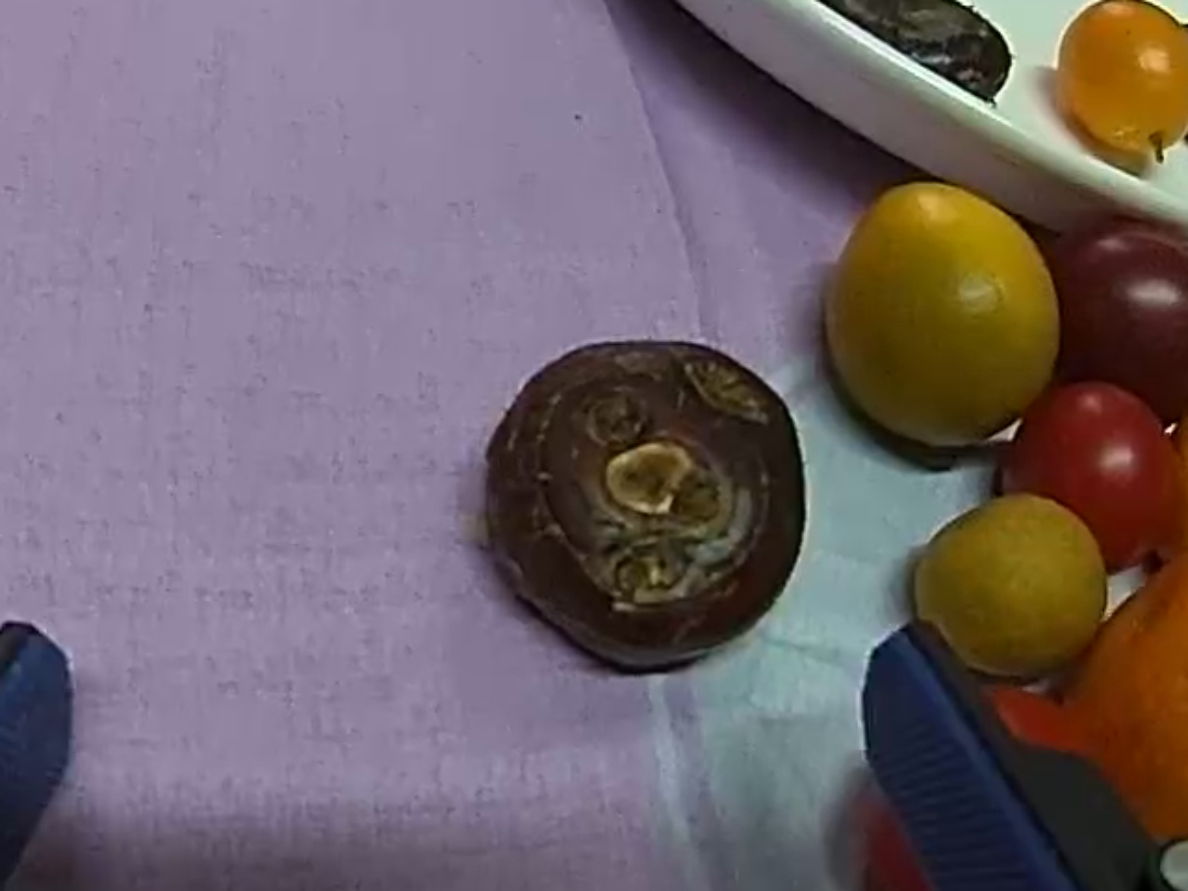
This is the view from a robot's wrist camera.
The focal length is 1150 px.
### If the red tomato at [1086, 448] is the target, which direction of camera turn would correct the aim, left or right?
Right.

### A sideways reach starts at the red tomato at [1086, 448] and ends at the dark brown fruit at [643, 474]. Which image direction is that, right or left?
Left.

